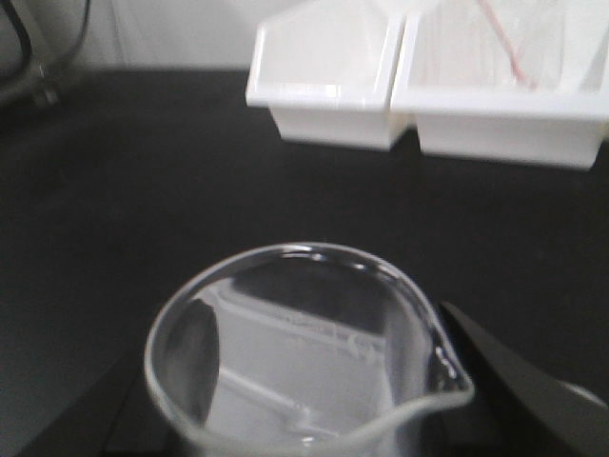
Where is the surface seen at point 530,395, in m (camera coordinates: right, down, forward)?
(0.035, 0.028, 0.073)

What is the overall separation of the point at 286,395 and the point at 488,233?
239mm

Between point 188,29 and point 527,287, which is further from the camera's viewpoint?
point 188,29

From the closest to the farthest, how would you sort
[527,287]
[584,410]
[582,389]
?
[584,410]
[582,389]
[527,287]

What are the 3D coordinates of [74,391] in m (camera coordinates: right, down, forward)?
(-0.132, 0.103, 0.271)

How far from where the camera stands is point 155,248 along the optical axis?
0.38 m

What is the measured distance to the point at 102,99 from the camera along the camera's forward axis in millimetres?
770

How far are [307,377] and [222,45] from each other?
2.423 ft

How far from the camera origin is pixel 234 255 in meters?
0.35

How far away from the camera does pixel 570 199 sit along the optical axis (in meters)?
0.32

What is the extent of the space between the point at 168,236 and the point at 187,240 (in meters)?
0.02

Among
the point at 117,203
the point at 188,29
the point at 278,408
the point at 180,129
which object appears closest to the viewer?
the point at 278,408

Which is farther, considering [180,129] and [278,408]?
[180,129]

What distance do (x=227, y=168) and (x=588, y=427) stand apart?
0.43m

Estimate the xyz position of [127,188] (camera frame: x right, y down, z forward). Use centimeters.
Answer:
(-18.1, -2.5, 48.0)

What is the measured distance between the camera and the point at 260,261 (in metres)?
0.11

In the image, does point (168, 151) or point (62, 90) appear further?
point (62, 90)

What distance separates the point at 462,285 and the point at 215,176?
268 mm

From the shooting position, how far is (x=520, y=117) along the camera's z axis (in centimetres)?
32.8

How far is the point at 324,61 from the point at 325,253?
0.45 m

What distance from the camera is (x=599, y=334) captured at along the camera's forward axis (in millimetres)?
234

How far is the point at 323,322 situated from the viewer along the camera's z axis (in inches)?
4.41

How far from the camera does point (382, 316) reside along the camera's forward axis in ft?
0.36
